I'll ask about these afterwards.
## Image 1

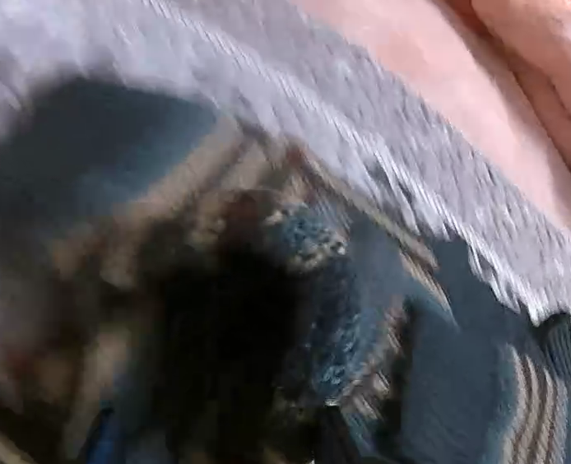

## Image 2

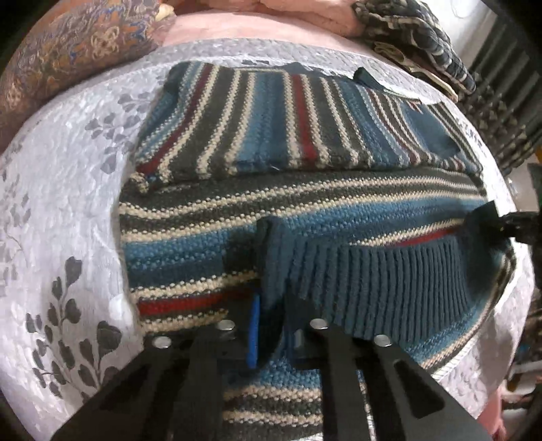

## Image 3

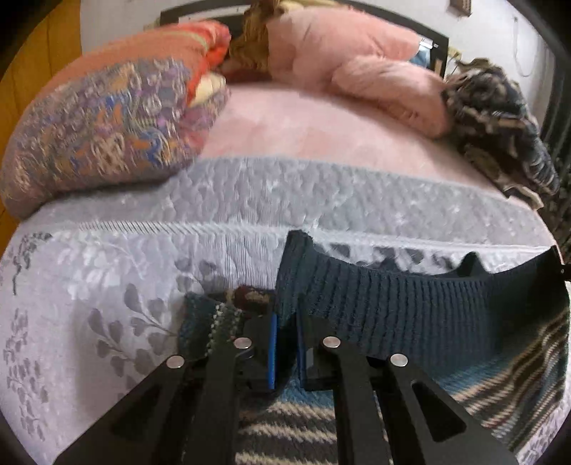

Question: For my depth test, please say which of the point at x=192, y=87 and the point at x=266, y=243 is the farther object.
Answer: The point at x=192, y=87.

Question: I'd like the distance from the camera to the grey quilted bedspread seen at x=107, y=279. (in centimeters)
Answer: The grey quilted bedspread seen at x=107, y=279 sits about 18.1 centimetres away.

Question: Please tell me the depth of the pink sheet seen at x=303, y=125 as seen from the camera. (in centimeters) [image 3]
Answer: It's roughly 41.6 centimetres from the lens.

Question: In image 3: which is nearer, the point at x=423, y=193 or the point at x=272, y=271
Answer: The point at x=272, y=271 is closest.

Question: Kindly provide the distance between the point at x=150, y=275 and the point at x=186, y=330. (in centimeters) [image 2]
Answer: About 4.1 centimetres apart.

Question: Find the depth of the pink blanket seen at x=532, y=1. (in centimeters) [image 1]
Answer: 67.9 centimetres.

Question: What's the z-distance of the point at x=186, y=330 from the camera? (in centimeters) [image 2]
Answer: Roughly 10.9 centimetres.

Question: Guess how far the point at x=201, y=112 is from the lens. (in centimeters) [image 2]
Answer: Maybe 16.0 centimetres.

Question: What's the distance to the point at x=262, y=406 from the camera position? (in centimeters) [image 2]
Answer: Roughly 9.6 centimetres from the viewpoint.

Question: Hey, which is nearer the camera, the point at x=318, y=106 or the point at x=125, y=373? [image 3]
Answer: The point at x=125, y=373 is nearer the lens.

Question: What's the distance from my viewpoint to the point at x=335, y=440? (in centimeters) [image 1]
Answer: That's 10.5 centimetres.

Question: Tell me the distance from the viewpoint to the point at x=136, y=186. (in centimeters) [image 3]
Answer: About 27.1 centimetres from the camera.

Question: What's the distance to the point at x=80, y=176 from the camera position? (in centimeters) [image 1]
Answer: It's about 20.5 centimetres away.

